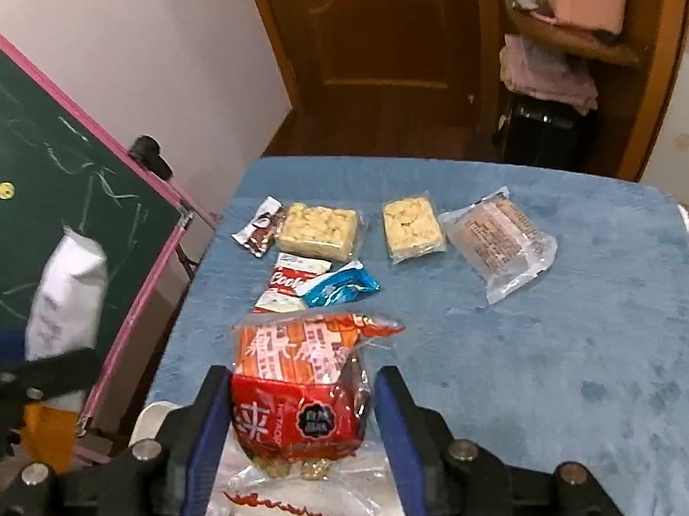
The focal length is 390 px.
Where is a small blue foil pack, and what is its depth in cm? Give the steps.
Location: (346, 285)
Endpoints: (304, 302), (369, 274)
Size in the image = √((369 − 304)² + (302 − 274)²) = 71 px
True size ≈ 7.9 cm
Distance from the camera = focal length × true size ÷ size in the image = 390 × 7.9 ÷ 71 = 43.4 cm
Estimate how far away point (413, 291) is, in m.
0.41
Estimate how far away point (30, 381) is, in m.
0.13
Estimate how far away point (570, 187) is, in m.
0.42
